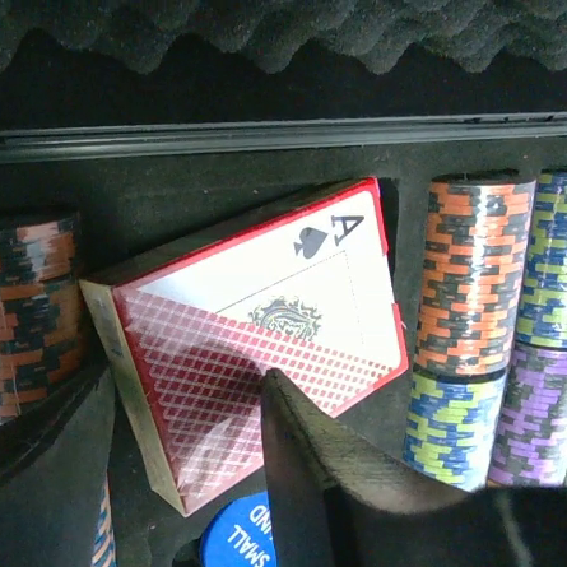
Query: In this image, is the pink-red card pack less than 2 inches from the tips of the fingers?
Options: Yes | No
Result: Yes
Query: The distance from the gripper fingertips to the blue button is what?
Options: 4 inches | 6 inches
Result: 4 inches
